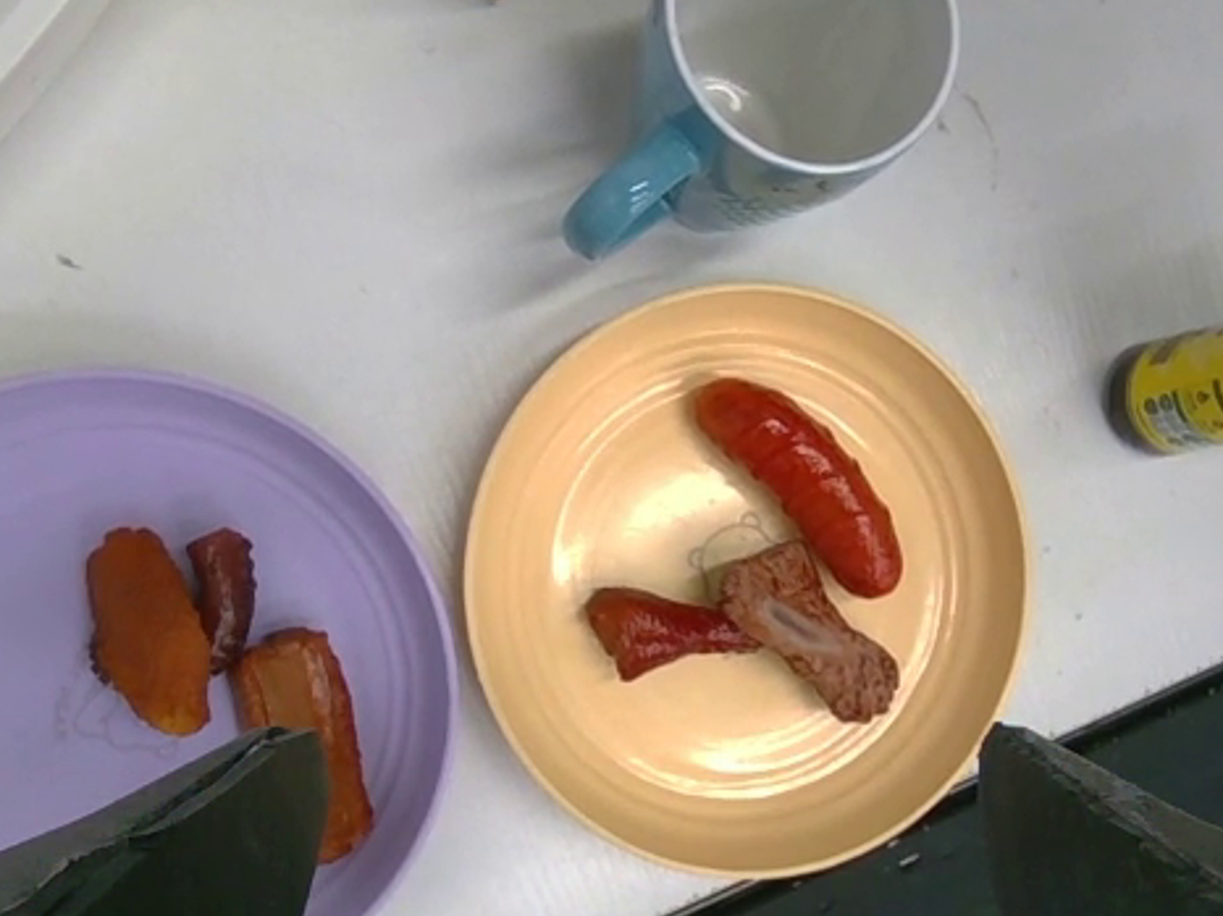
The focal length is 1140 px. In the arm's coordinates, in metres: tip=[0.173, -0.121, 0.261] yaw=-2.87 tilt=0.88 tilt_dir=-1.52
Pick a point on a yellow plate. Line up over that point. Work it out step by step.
Yellow plate: at (702, 759)
Spot straight below the gripper: (485, 656)
Offset right in the image ≈ 0.076 m
Offset up in the image ≈ -0.039 m
Image right, in the arm's axes = (cos(yaw), sin(yaw)) = (cos(-2.87), sin(-2.87)) = (-0.963, -0.268)
Image up, in the arm's axes = (-sin(yaw), cos(yaw)) = (0.268, -0.963)
Move = offset right × image right + offset up × image up = 0.076 × (-0.963, -0.268) + (-0.039) × (0.268, -0.963) = (-0.084, 0.017) m
New position = tip + move = (0.173, -0.121) + (-0.084, 0.017) = (0.089, -0.104) m
Length of the move = √((-0.084)² + 0.017²) = 0.086 m
Lined up to begin with (within 0.02 m)? 0.086 ≥ 0.02, so no
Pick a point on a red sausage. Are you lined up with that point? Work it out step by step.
Red sausage: at (754, 423)
Spot straight below the gripper: (485, 656)
Offset right in the image ≈ 0.089 m
Offset up in the image ≈ 0.075 m
Image right, in the arm's axes = (cos(yaw), sin(yaw)) = (cos(-2.87), sin(-2.87)) = (-0.963, -0.268)
Image up, in the arm's axes = (-sin(yaw), cos(yaw)) = (0.268, -0.963)
Move = offset right × image right + offset up × image up = 0.089 × (-0.963, -0.268) + 0.075 × (0.268, -0.963) = (-0.066, -0.096) m
New position = tip + move = (0.173, -0.121) + (-0.066, -0.096) = (0.107, -0.217) m
Length of the move = √((-0.066)² + (-0.096)²) = 0.116 m
Lined up (within 0.02 m)? 0.116 ≥ 0.02, so no
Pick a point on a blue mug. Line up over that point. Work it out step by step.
Blue mug: at (801, 61)
Spot straight below the gripper: (485, 656)
Offset right in the image ≈ 0.099 m
Offset up in the image ≈ 0.189 m
Image right, in the arm's axes = (cos(yaw), sin(yaw)) = (cos(-2.87), sin(-2.87)) = (-0.963, -0.268)
Image up, in the arm's axes = (-sin(yaw), cos(yaw)) = (0.268, -0.963)
Move = offset right × image right + offset up × image up = 0.099 × (-0.963, -0.268) + 0.189 × (0.268, -0.963) = (-0.045, -0.209) m
New position = tip + move = (0.173, -0.121) + (-0.045, -0.209) = (0.128, -0.330) m
Length of the move = √((-0.045)² + (-0.209)²) = 0.214 m
Lined up to begin with (within 0.02 m)? 0.214 ≥ 0.02, so no
